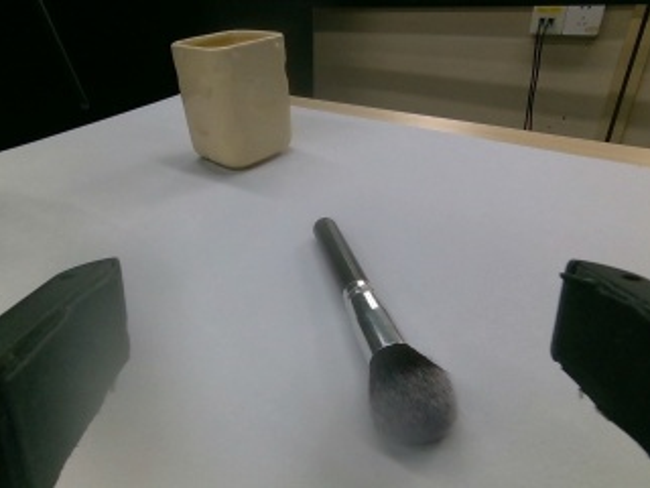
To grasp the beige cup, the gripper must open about 9.6 centimeters.
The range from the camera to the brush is 16.4 centimeters.
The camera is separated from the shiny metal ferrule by 20.3 centimeters.
